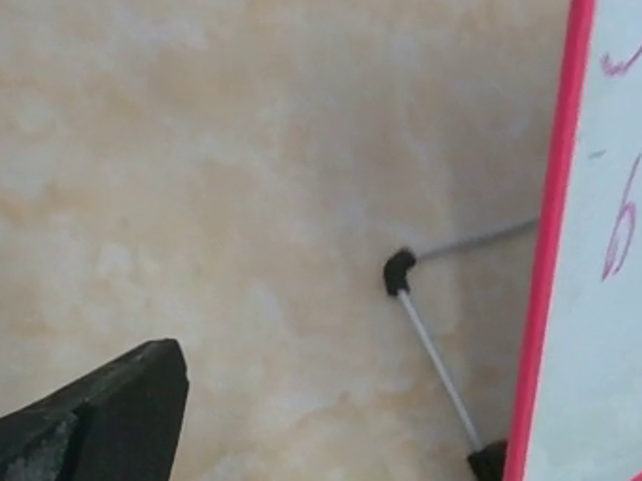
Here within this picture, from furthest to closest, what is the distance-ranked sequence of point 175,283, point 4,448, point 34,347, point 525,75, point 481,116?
point 525,75
point 481,116
point 175,283
point 34,347
point 4,448

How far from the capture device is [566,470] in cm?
31.8

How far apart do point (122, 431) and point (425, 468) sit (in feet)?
0.835

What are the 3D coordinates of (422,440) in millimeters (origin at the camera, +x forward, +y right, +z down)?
(357, 46, 90)

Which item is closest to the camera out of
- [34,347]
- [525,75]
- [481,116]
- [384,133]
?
[34,347]

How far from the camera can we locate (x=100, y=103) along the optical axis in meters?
0.366

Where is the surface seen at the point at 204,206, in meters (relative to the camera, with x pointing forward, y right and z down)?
(0.364, -0.050, -0.015)

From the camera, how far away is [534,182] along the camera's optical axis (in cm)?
47.1

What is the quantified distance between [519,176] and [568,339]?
199 millimetres

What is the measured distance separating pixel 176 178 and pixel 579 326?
7.26 inches

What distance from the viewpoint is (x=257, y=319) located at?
34.9 cm

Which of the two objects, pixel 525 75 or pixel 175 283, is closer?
pixel 175 283

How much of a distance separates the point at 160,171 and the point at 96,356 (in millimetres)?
90

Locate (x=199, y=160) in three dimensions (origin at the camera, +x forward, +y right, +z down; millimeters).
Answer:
(375, -54, -36)

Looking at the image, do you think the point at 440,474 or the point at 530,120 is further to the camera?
the point at 530,120

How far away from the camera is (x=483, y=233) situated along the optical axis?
433 millimetres

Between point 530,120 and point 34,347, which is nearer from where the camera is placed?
point 34,347

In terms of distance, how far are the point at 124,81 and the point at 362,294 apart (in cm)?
14.4

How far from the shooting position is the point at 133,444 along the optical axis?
124 mm

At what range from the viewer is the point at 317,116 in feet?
1.377

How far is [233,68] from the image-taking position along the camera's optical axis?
41.0 centimetres

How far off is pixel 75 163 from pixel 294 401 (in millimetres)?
134

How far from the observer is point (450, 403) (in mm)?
372
